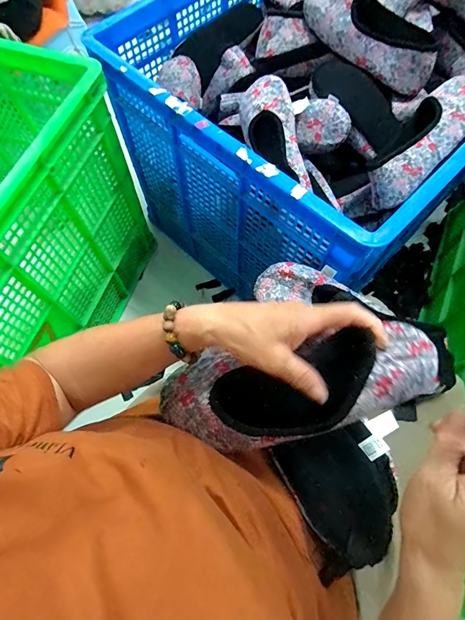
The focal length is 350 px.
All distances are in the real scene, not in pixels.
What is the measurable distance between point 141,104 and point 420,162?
0.511 m

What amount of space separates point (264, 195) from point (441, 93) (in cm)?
34.7

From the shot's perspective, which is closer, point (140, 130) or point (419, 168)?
point (419, 168)

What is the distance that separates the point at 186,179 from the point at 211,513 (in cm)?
64.5

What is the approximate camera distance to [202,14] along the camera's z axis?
0.796 m

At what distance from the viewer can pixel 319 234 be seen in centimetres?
55.6

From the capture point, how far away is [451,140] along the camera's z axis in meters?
0.575

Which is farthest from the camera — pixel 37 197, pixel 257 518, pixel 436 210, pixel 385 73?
pixel 436 210

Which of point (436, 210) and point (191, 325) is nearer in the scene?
point (191, 325)

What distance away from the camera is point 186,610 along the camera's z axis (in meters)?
0.203

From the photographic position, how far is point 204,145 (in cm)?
57.8

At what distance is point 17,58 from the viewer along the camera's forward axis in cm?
64.4

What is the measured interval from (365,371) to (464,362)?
0.514m

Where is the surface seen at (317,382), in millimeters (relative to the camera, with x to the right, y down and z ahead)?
(69, 59, 292)

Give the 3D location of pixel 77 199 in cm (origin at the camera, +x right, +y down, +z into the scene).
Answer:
(-29.4, -21.0, 65.9)

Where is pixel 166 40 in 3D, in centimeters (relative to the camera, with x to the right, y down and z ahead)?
(-14.7, -59.2, 76.4)

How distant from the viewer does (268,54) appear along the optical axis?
0.677 m

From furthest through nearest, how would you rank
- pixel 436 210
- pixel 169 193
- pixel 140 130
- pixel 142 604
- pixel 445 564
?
pixel 436 210 → pixel 169 193 → pixel 140 130 → pixel 445 564 → pixel 142 604

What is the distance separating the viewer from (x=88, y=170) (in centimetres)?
66.2

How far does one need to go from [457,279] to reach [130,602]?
3.056 feet

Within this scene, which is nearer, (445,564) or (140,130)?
(445,564)

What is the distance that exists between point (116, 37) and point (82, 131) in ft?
0.769

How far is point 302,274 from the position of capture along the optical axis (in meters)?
0.515
